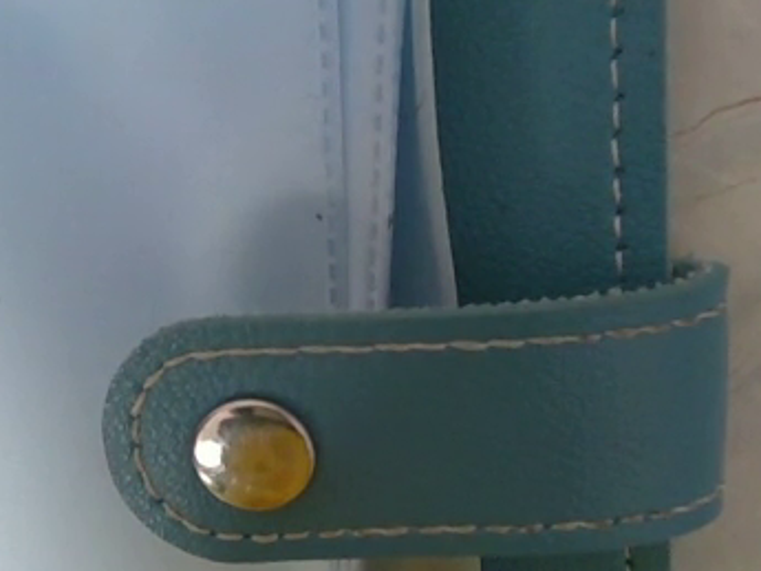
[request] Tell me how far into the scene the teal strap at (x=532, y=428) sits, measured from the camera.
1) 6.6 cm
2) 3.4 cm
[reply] 1
